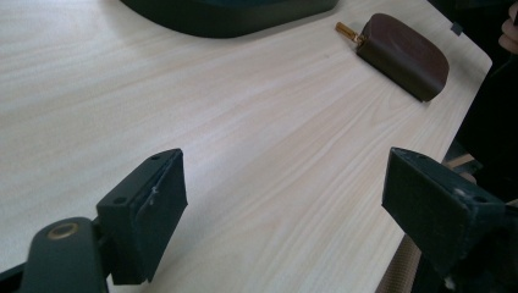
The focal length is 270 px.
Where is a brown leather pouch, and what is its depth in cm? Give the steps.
Pixel: (398, 51)
Endpoints: (365, 27), (444, 84)
Span in pixels = sqrt((444 - 365)^2 + (84 - 27)^2) = 97 px
Physical span: about 10.4 cm
Distance from the camera = focal length * physical span / span in pixels = 270 * 10.4 / 97 = 28.9 cm
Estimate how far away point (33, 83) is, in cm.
14.1
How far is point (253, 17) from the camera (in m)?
0.216
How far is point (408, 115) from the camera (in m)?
0.273
